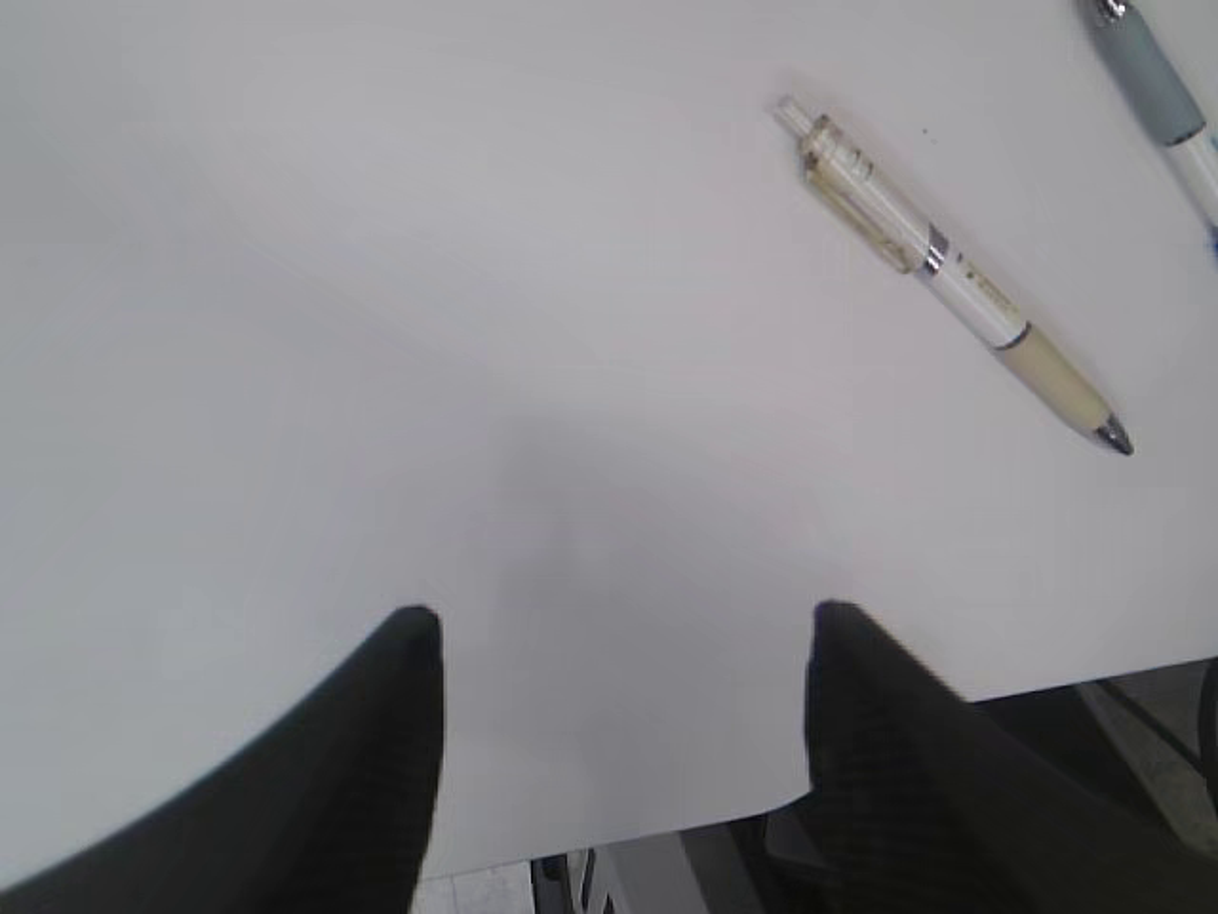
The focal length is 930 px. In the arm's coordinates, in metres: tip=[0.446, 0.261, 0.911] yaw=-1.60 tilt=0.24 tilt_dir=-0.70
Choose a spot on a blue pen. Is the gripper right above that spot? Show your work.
Blue pen: at (1161, 99)
Spot straight below the gripper: (542, 440)
Offset right in the picture ≈ 0.175 m
Offset up in the picture ≈ 0.097 m
Picture right, in the arm's axes = (cos(yaw), sin(yaw)) = (cos(-1.60), sin(-1.60)) = (-0.029, -1.000)
Picture up, in the arm's axes = (-sin(yaw), cos(yaw)) = (1.000, -0.029)
Move = offset right · picture right + offset up · picture up = 0.175 · (-0.029, -1.000) + 0.097 · (1.000, -0.029) = (0.092, -0.178) m
Goal = tip + move = (0.446, 0.261) + (0.092, -0.178) = (0.538, 0.083) m
Distance to move = √(0.092² + (-0.178)²) = 0.200 m
Lined up (within 0.02 m)? 0.200 ≥ 0.02, so no
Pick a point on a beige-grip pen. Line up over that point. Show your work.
Beige-grip pen: at (847, 179)
Spot straight below the gripper: (542, 440)
Offset right in the picture ≈ 0.083 m
Offset up in the picture ≈ 0.073 m
Picture right, in the arm's axes = (cos(yaw), sin(yaw)) = (cos(-1.60), sin(-1.60)) = (-0.029, -1.000)
Picture up, in the arm's axes = (-sin(yaw), cos(yaw)) = (1.000, -0.029)
Move = offset right · picture right + offset up · picture up = 0.083 · (-0.029, -1.000) + 0.073 · (1.000, -0.029) = (0.071, -0.085) m
Goal = tip + move = (0.446, 0.261) + (0.071, -0.085) = (0.517, 0.176) m
Distance to move = √(0.071² + (-0.085)²) = 0.111 m
Already lined up (within 0.02 m)? 0.111 ≥ 0.02, so no
